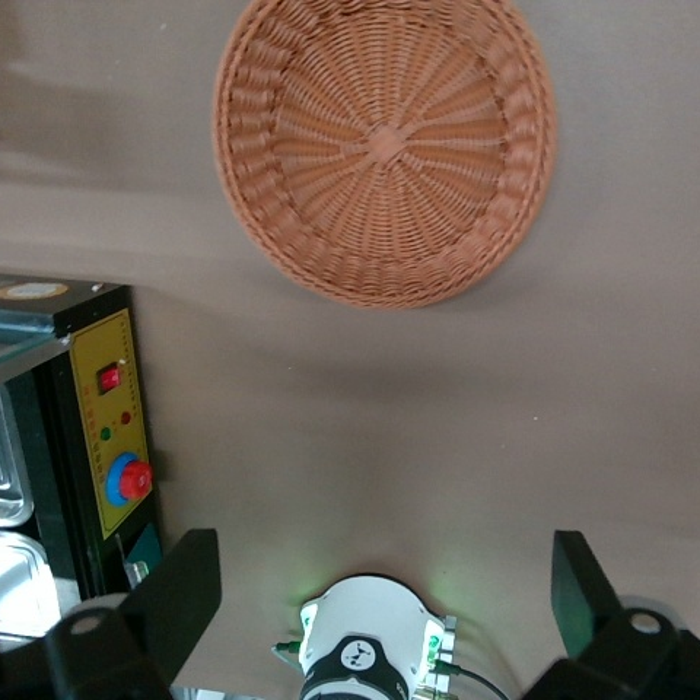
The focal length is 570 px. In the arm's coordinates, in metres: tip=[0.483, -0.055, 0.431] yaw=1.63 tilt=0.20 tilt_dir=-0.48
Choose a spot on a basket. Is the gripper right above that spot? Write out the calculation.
Basket: at (387, 146)
Where the gripper would land: (458, 278)
Gap right in the image ≈ -0.069 m
Gap up in the image ≈ 0.115 m
Image right, in the arm's axes = (cos(yaw), sin(yaw)) = (cos(1.63), sin(1.63)) = (-0.059, 0.998)
Image up, in the arm's axes = (-sin(yaw), cos(yaw)) = (-0.998, -0.059)
Move = gap right · image right + gap up · image up = -0.069 · (-0.059, 0.998) + 0.115 · (-0.998, -0.059) = (-0.111, -0.076) m
New position = tip + move = (0.483, -0.055) + (-0.111, -0.076) = (0.372, -0.131) m
Length of the move = √((-0.111)² + (-0.076)²) = 0.135 m
Lined up (within 0.02 m)? 0.135 ≥ 0.02, so no
